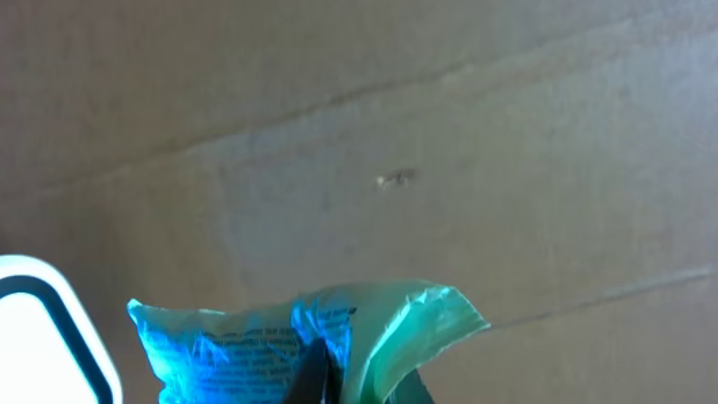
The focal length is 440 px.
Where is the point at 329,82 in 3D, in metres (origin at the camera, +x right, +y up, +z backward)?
(-0.014, 0.059, -0.218)

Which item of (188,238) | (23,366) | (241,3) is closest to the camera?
(23,366)

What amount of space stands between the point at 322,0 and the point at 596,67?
137 millimetres

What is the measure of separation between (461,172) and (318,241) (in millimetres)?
83

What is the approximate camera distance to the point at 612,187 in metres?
0.228

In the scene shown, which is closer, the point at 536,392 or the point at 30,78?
the point at 30,78

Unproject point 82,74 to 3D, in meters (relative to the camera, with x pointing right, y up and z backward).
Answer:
(-0.138, 0.064, -0.218)

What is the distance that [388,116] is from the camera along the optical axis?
8.70 inches

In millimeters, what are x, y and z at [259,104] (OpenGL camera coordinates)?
(-50, 49, -220)

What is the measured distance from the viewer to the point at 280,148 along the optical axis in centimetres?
22.5

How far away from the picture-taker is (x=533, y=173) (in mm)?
227

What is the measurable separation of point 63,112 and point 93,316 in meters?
0.111

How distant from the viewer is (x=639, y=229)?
23.2 cm

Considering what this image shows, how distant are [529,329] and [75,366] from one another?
0.217m

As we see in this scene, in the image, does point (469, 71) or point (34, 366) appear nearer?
point (34, 366)

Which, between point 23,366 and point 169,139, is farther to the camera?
point 169,139

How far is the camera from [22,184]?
0.227m

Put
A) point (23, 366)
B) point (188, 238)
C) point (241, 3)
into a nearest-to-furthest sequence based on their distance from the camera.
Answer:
point (23, 366), point (241, 3), point (188, 238)

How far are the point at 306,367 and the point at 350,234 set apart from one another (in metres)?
0.156

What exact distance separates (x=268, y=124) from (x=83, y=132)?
9.5 cm

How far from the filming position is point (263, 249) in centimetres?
23.6

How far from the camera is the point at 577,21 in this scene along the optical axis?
0.693 feet

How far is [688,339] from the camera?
24.5 centimetres
